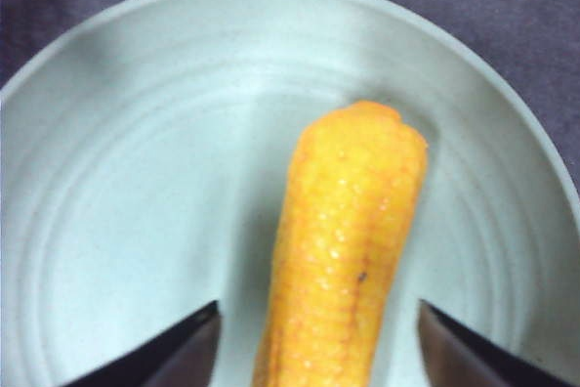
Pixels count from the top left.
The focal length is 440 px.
> To make the centring error on the plate at column 152, row 125 worse, should the camera be rotated left or right?
Right.
> After a top-bottom mirror of this image, would the part of the plate at column 152, row 125 sit in the right or left half?
Left.
